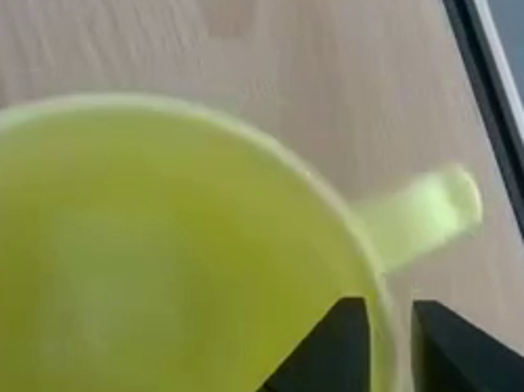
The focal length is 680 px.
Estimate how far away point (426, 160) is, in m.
0.222
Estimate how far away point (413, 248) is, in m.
0.218
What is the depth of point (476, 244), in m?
0.227
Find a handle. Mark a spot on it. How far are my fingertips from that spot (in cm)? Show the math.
Where the fingertips would meet: pixel (408, 330), depth ≈ 10.9 cm
Handle: pixel (420, 212), depth ≈ 21.9 cm
Ahead = object depth - fingertip depth = 21.9 - 10.9 = 11.0 cm
Right of the fingertips ≈ 1.5 cm
Down from the fingertips ≈ -1.9 cm
Distance = sqrt(ahead^2 + right^2 + down^2) = sqrt(11.0^2 + 1.5^2 + (-1.9)^2) = 11.3 cm
